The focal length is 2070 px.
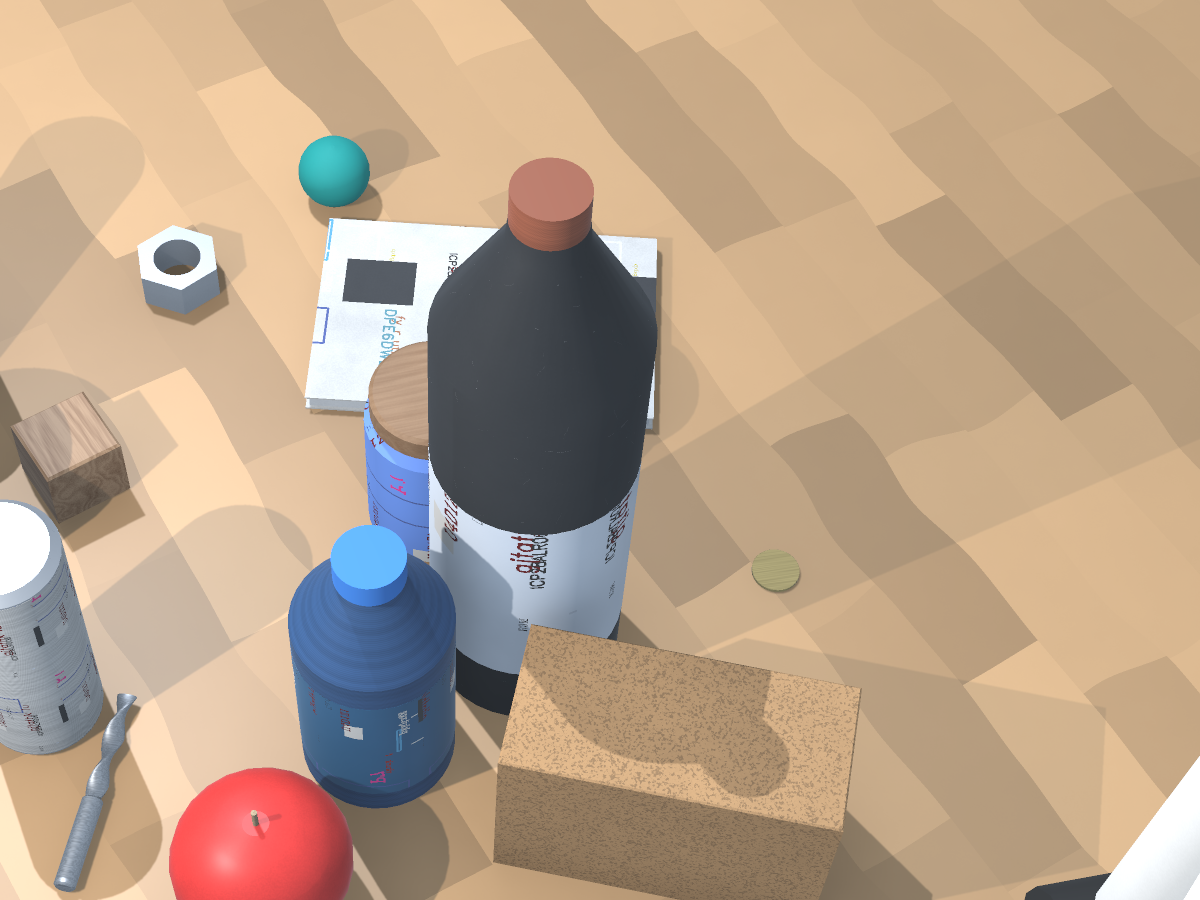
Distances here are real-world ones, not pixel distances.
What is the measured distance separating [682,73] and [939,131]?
152mm

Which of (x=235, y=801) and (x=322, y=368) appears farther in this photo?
(x=322, y=368)

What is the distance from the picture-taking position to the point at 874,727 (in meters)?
0.964

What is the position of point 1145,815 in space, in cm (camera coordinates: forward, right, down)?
(94.7, 24.9, 16.7)

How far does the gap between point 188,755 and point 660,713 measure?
228 mm

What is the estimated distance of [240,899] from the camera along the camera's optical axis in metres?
0.834

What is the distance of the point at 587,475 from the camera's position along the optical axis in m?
0.803

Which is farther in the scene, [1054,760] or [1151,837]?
[1054,760]

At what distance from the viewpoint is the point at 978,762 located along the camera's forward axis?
37.67 inches

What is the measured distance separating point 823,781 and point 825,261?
37.4cm

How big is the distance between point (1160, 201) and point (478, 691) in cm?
49.8

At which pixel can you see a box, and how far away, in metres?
(672,771), 0.836 metres

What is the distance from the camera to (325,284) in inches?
42.67

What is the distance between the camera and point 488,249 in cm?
75.7

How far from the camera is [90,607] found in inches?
38.39

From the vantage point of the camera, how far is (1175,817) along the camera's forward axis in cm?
62.3

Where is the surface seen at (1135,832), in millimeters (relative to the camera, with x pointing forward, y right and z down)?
(941, 243, 174)

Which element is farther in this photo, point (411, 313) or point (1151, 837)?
point (411, 313)
